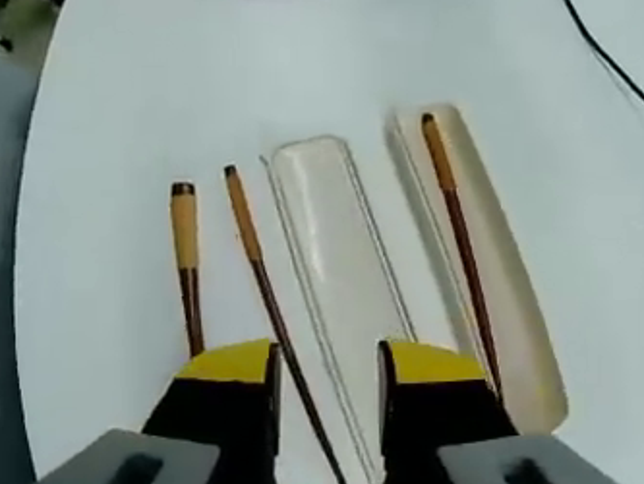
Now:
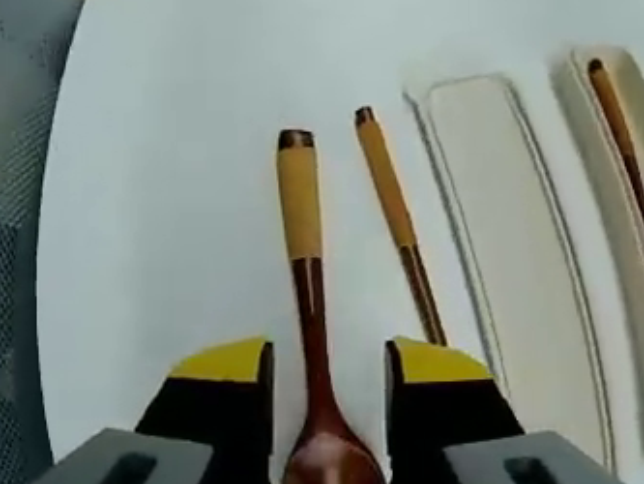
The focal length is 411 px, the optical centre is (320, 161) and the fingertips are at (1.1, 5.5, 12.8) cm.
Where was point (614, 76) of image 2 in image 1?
[442, 127]
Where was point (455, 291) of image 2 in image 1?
[295, 304]
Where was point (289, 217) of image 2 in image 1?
[179, 250]
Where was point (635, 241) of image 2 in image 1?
[447, 262]
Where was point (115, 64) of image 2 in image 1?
[62, 136]
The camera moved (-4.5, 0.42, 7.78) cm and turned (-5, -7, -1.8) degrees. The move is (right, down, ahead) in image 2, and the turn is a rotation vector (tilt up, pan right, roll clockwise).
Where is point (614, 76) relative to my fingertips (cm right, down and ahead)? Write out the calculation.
Match in image 1: (442, 127)
Lens distortion: too large to triangulate
Depth by eye ≈ 18.5 cm
Right of the camera ≈ 16.6 cm
Down from the camera ≈ -4.8 cm
From the fingertips = (right, down, depth) - fingertips = (16.6, -4.8, 18.5) - (1.1, 5.5, 12.8) = (15.5, -10.3, 5.7) cm
If I closed now, would that point be between the fingertips? no
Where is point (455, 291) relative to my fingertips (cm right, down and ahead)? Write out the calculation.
Match in image 1: (295, 304)
Lens distortion: too large to triangulate
Depth by eye ≈ 15.4 cm
Right of the camera ≈ 5.5 cm
Down from the camera ≈ 5.3 cm
From the fingertips = (right, down, depth) - fingertips = (5.5, 5.3, 15.4) - (1.1, 5.5, 12.8) = (4.4, -0.2, 2.6) cm
If I closed now, would that point be between the fingertips? no
